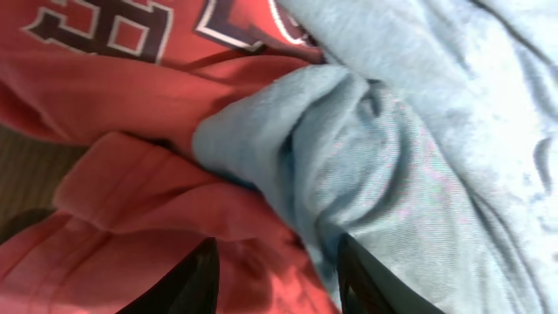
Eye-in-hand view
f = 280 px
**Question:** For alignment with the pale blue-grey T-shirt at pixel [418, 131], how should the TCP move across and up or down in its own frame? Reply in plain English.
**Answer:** In the gripper's own frame, pointing the fingers straight at the pale blue-grey T-shirt at pixel [418, 131] calls for a shift of 5.3 cm to the right and 3.6 cm up.

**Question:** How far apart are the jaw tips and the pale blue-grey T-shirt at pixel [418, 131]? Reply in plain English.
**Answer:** From the end effector fingertips to the pale blue-grey T-shirt at pixel [418, 131] it is 7.0 cm.

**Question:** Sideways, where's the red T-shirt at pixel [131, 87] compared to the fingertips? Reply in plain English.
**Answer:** Taken left-right from the claw, the red T-shirt at pixel [131, 87] is located 5.5 cm to the left.

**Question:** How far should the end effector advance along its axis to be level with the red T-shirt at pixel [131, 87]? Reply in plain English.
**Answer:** Counting only the direction the gripper points, the red T-shirt at pixel [131, 87] is ahead of the jaw tips by 3.6 cm.

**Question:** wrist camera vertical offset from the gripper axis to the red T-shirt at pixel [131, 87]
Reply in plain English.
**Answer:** The TCP, moving up or down in the tool frame to center on the red T-shirt at pixel [131, 87], needs to go 5.0 cm up.

